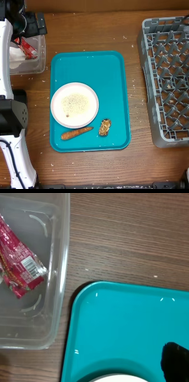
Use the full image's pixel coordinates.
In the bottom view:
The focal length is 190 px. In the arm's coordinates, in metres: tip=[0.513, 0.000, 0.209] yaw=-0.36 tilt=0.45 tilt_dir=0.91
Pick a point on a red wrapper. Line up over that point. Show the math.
Red wrapper: pixel (9, 248)
Going straight down, the gripper lands at: (55, 311)
Offset right in the image ≈ -0.060 m
Offset up in the image ≈ 0.076 m
Image right, in the arm's axes = (cos(yaw), sin(yaw)) = (cos(-0.36), sin(-0.36)) = (0.936, -0.352)
Image up, in the arm's axes = (-sin(yaw), cos(yaw)) = (0.352, 0.936)
Move = offset right × image right + offset up × image up = -0.060 × (0.936, -0.352) + 0.076 × (0.352, 0.936) = (-0.029, 0.092) m
Goal = tip + move = (0.513, 0.000) + (-0.029, 0.092) = (0.484, 0.092) m
Distance to move = √((-0.029)² + 0.092²) = 0.096 m
Lined up already (within 0.02 m)? 0.096 ≥ 0.02, so no
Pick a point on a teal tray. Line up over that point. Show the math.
Teal tray: pixel (159, 323)
Going straight down, the gripper lands at: (55, 311)
Offset right in the image ≈ 0.184 m
Offset up in the image ≈ -0.041 m
Image right, in the arm's axes = (cos(yaw), sin(yaw)) = (cos(-0.36), sin(-0.36)) = (0.936, -0.352)
Image up, in the arm's axes = (-sin(yaw), cos(yaw)) = (0.352, 0.936)
Move = offset right × image right + offset up × image up = 0.184 × (0.936, -0.352) + (-0.041) × (0.352, 0.936) = (0.158, -0.103) m
Goal = tip + move = (0.513, 0.000) + (0.158, -0.103) = (0.671, -0.103) m
Distance to move = √(0.158² + (-0.103)²) = 0.189 m
Lined up already (within 0.02 m)? 0.189 ≥ 0.02, so no
